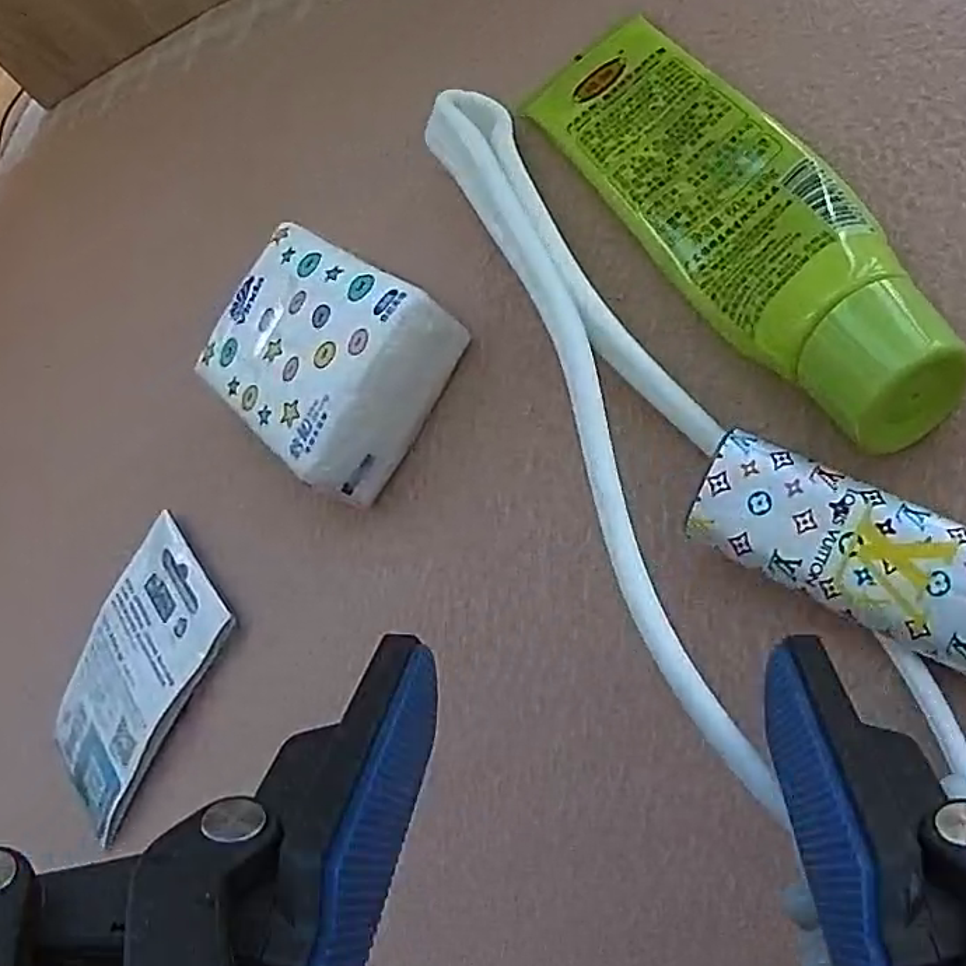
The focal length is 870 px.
The physical width of the green tube comes out to 4 cm.
